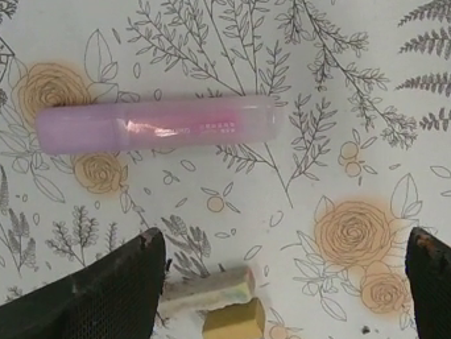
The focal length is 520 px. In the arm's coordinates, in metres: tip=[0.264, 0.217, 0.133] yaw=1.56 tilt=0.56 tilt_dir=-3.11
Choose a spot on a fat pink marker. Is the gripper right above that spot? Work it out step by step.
Fat pink marker: at (240, 119)
Spot straight below the gripper: (294, 135)
Error right in the image ≈ -0.025 m
Error up in the image ≈ 0.011 m
Image right, in the arm's axes = (cos(yaw), sin(yaw)) = (cos(1.56), sin(1.56)) = (0.011, 1.000)
Image up, in the arm's axes = (-sin(yaw), cos(yaw)) = (-1.000, 0.011)
Move = error right × image right + error up × image up = -0.025 × (0.011, 1.000) + 0.011 × (-1.000, 0.011) = (-0.011, -0.025) m
Target = tip + move = (0.264, 0.217) + (-0.011, -0.025) = (0.253, 0.192) m
Distance to move = √((-0.011)² + (-0.025)²) = 0.027 m
Lined up (within 0.02 m)? 0.027 ≥ 0.02, so no
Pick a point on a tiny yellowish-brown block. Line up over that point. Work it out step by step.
Tiny yellowish-brown block: at (238, 323)
Spot straight below the gripper: (294, 135)
Error right in the image ≈ -0.030 m
Error up in the image ≈ -0.101 m
Image right, in the arm's axes = (cos(yaw), sin(yaw)) = (cos(1.56), sin(1.56)) = (0.011, 1.000)
Image up, in the arm's axes = (-sin(yaw), cos(yaw)) = (-1.000, 0.011)
Move = error right × image right + error up × image up = -0.030 × (0.011, 1.000) + (-0.101) × (-1.000, 0.011) = (0.101, -0.031) m
Target = tip + move = (0.264, 0.217) + (0.101, -0.031) = (0.365, 0.186) m
Distance to move = √(0.101² + (-0.031)²) = 0.106 m
Already lined up (within 0.02 m)? 0.106 ≥ 0.02, so no
